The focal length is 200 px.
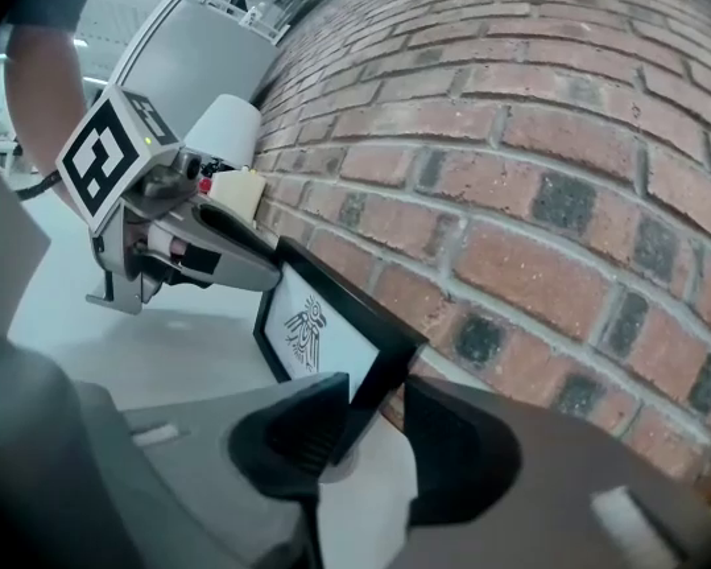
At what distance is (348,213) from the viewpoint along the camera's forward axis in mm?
222

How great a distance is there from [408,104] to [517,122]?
0.125 meters

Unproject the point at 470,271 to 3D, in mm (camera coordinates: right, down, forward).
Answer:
(84, -9, 132)

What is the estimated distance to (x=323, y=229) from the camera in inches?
9.93

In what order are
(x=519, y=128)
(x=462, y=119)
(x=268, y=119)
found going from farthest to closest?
(x=268, y=119) → (x=462, y=119) → (x=519, y=128)

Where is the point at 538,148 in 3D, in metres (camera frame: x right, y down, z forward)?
(0.134, -0.102, 0.094)

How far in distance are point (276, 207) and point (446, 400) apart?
15.64 inches

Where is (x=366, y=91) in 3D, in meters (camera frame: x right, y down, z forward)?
(0.008, -0.283, 0.222)

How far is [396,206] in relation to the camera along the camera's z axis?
0.179 m

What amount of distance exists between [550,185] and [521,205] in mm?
27

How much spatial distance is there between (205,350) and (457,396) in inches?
8.06

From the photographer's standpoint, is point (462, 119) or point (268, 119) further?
point (268, 119)

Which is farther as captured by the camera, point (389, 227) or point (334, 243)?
point (334, 243)

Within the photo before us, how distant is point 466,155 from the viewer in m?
0.133

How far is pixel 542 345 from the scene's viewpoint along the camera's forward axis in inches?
3.73

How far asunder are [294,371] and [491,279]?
0.157 m

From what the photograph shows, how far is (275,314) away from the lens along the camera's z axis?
0.155m

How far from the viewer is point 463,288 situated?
0.442ft

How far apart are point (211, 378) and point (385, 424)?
155mm

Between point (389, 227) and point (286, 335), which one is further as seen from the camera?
point (389, 227)

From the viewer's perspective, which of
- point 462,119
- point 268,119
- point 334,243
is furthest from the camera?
point 268,119

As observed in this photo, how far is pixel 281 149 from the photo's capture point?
0.389 meters

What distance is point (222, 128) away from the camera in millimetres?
374
